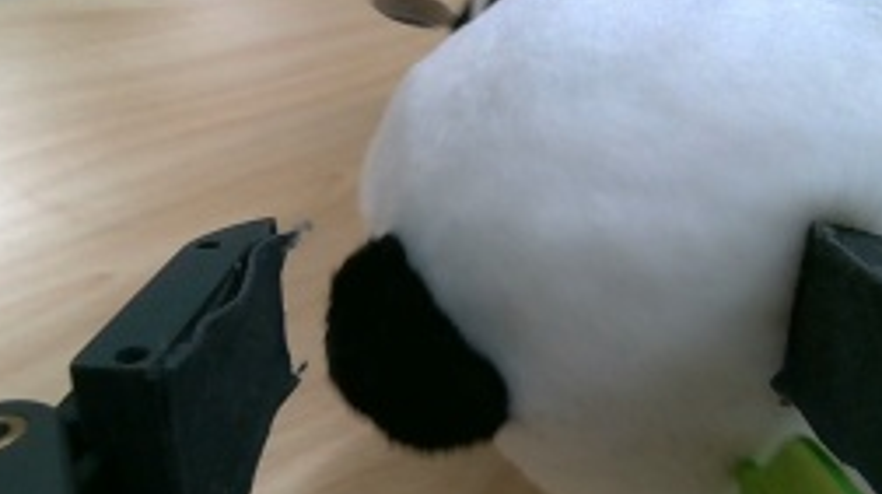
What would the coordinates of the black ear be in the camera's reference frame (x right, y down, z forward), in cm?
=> (-0.9, 1.7, 13.8)
